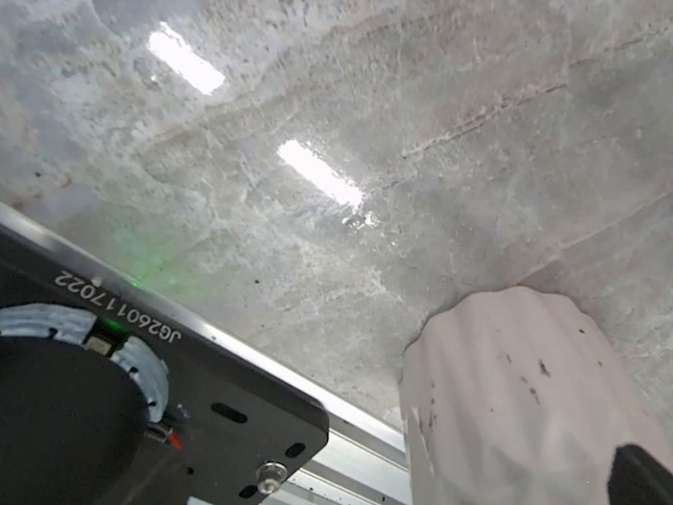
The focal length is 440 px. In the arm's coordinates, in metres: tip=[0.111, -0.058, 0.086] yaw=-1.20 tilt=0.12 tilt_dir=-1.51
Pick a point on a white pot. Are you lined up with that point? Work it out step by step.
White pot: at (521, 401)
Spot straight below the gripper: (376, 254)
Gap right in the picture ≈ 0.041 m
Gap up in the picture ≈ -0.026 m
Picture right, in the arm's axes = (cos(yaw), sin(yaw)) = (cos(-1.20), sin(-1.20)) = (0.362, -0.932)
Picture up, in the arm's axes = (-sin(yaw), cos(yaw)) = (0.932, 0.362)
Move = gap right · picture right + gap up · picture up = 0.041 · (0.362, -0.932) + (-0.026) · (0.932, 0.362) = (-0.009, -0.048) m
New position = tip + move = (0.111, -0.058) + (-0.009, -0.048) = (0.102, -0.106) m
Distance to move = √((-0.009)² + (-0.048)²) = 0.049 m
Lined up (within 0.02 m)? 0.049 ≥ 0.02, so no
